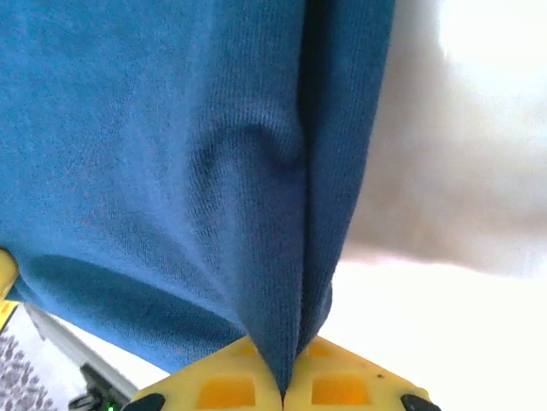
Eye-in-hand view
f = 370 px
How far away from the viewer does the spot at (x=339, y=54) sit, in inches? The distance from the camera to the spot at (x=339, y=54) is 3.1in.
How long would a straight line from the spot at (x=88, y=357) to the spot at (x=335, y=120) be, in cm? The estimated distance from the spot at (x=335, y=120) to the spot at (x=88, y=357) is 49.9cm.
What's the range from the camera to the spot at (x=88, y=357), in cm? The spot at (x=88, y=357) is at a depth of 46.2cm.
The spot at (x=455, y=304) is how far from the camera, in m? The estimated depth of the spot at (x=455, y=304) from the camera is 0.100m.
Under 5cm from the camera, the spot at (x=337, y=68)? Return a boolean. False
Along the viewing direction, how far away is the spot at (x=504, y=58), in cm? In this image, the depth of the spot at (x=504, y=58) is roughly 7.1cm.
